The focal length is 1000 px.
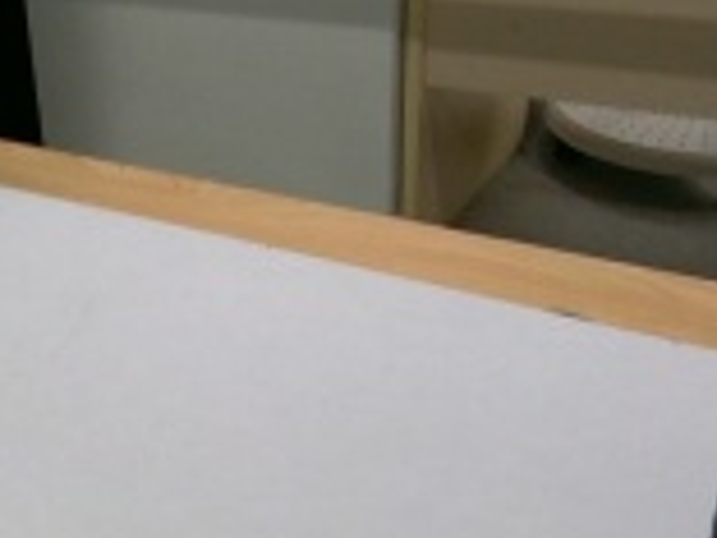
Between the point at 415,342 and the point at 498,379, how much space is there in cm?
4.1

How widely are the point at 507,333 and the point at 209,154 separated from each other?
1.367m

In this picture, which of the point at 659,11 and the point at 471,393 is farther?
the point at 659,11

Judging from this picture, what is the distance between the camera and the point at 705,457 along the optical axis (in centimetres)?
38.5

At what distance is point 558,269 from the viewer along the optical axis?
538mm

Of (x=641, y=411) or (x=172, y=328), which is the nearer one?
(x=641, y=411)

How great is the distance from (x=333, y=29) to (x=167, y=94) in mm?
339

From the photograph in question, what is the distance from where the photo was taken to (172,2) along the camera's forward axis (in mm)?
1658

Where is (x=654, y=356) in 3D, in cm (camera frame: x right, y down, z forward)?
(11.9, 3.7, 44.2)

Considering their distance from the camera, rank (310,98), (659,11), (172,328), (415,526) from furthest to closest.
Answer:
(310,98) → (659,11) → (172,328) → (415,526)

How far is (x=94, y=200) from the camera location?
619 millimetres

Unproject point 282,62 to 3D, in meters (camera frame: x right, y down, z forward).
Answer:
(-0.127, -0.329, 1.631)

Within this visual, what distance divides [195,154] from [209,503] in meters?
1.469

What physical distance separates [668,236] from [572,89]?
1.328ft

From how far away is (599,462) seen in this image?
0.381m

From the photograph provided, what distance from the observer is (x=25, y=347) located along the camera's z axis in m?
0.444

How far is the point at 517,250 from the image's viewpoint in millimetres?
558

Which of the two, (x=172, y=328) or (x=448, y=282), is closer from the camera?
(x=172, y=328)

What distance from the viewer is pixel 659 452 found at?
15.26 inches

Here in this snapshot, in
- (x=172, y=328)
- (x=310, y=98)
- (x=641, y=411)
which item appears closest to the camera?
(x=641, y=411)

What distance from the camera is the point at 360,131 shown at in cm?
163.0

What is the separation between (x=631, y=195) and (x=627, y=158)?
3.15 inches

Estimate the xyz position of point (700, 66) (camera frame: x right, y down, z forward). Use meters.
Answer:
(0.434, -0.260, 1.446)
